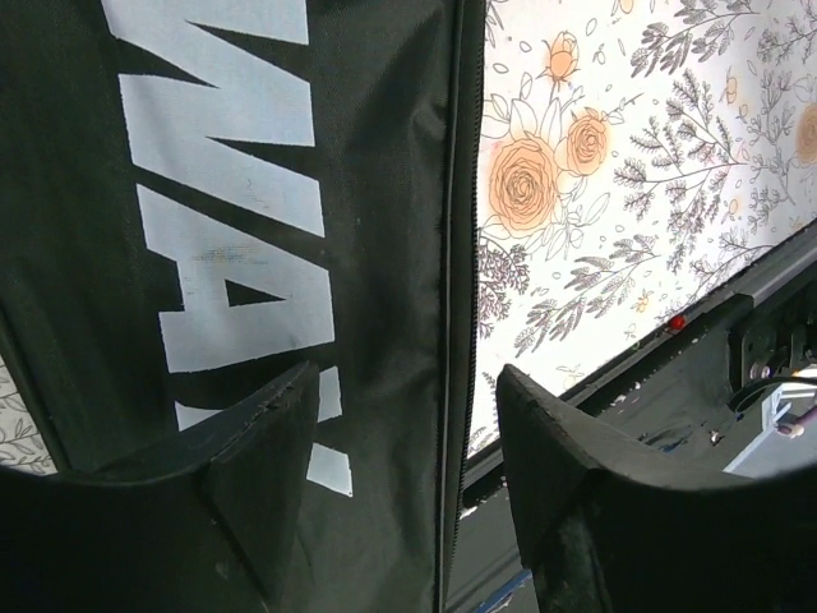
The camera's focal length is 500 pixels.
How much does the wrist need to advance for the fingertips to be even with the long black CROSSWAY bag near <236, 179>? 35 mm.
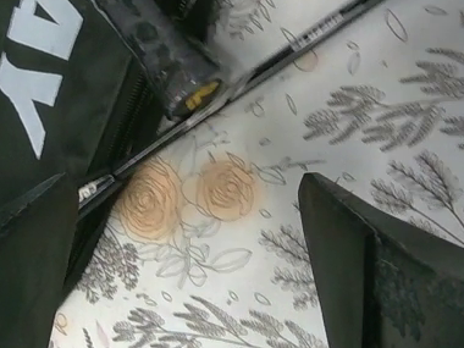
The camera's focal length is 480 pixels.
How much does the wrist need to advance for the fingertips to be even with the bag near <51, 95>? 88 mm.
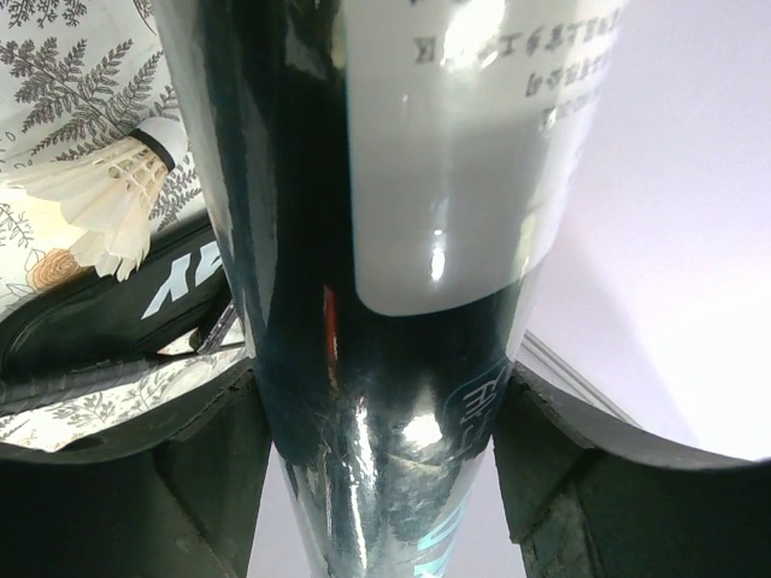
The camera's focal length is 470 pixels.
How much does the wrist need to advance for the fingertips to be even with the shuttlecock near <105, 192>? 86 mm.
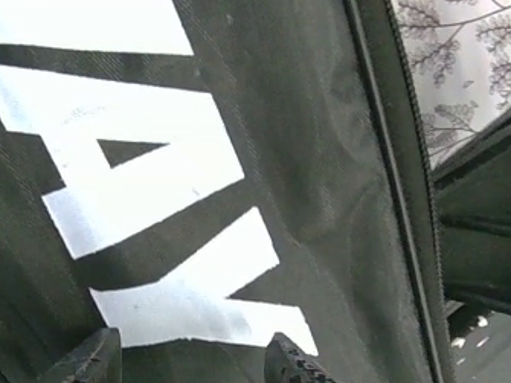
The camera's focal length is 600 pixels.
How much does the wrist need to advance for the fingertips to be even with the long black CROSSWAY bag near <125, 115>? 42 mm.
